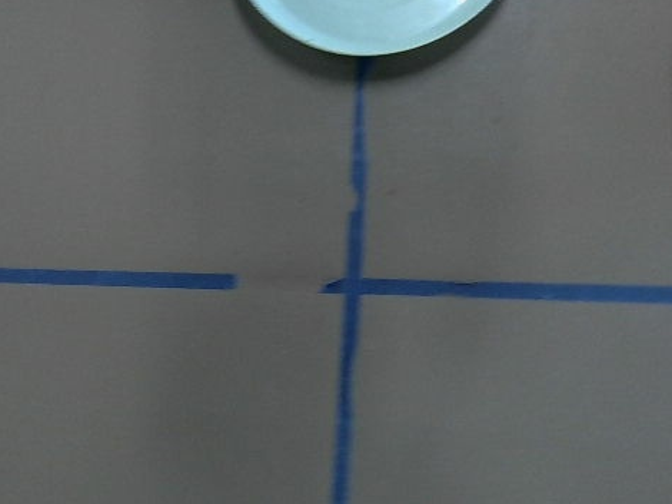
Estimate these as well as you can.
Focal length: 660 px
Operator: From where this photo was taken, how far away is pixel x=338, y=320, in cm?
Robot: Seen from the camera, pixel x=338, y=320 lies at a depth of 40.5cm.
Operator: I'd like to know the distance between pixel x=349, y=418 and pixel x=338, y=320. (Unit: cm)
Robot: Taking depth into account, pixel x=349, y=418 and pixel x=338, y=320 are 5.9cm apart.
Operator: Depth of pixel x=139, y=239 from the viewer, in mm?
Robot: The camera is separated from pixel x=139, y=239 by 416mm.
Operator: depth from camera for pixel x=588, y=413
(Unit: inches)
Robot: The distance from the camera to pixel x=588, y=413 is 15.5in.
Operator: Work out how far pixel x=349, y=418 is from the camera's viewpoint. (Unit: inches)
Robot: Pixel x=349, y=418 sits 15.7in from the camera.
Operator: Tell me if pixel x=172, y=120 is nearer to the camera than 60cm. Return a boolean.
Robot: true
